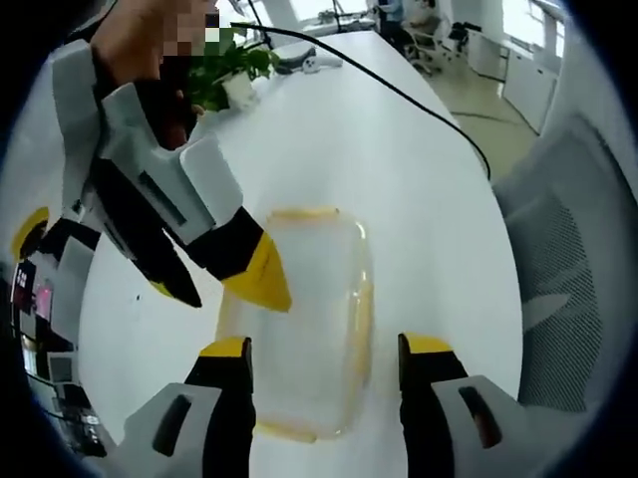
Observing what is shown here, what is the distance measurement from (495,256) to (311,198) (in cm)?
24.3

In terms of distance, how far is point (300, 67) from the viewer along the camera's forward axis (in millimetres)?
562

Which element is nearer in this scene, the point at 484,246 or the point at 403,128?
the point at 484,246

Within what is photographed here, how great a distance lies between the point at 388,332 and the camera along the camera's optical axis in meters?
0.182

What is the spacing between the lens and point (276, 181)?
1.009 ft

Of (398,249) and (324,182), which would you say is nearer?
(398,249)

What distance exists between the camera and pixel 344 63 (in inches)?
21.25

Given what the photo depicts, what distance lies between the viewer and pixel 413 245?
214 millimetres

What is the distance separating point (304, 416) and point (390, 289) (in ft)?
0.525

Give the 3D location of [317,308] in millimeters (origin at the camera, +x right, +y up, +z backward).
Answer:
(-7, -69, -209)

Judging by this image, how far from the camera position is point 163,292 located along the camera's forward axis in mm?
117

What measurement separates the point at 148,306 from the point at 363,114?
21.01 inches

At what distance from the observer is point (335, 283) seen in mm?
217

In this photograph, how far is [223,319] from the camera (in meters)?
0.226

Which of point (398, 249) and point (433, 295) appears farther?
point (398, 249)

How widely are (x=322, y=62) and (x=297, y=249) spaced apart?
66.1cm

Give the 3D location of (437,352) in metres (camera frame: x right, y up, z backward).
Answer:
(0.050, -0.049, -0.074)

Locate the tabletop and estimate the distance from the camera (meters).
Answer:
(399, 170), 0.264 meters
